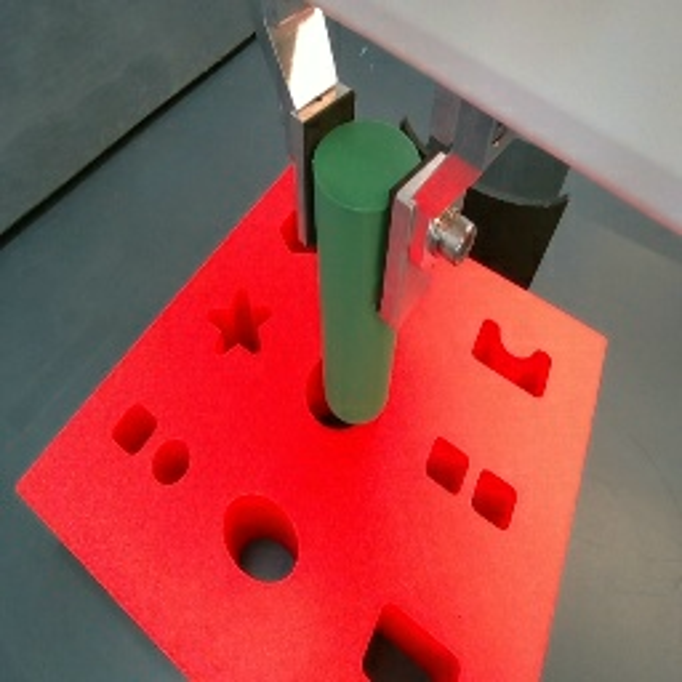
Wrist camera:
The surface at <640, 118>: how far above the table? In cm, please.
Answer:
Approximately 20.7 cm.
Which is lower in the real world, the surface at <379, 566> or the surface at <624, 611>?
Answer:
The surface at <624, 611>.
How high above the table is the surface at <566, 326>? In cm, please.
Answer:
Approximately 4.9 cm.
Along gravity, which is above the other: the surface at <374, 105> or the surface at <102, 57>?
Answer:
The surface at <102, 57>.
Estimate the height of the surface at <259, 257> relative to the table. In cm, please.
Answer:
Approximately 5.0 cm.
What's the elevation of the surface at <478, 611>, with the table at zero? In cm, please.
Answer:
Approximately 4.9 cm.
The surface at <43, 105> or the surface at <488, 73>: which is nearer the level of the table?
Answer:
The surface at <43, 105>.
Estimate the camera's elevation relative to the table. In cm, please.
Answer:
Approximately 23.8 cm.
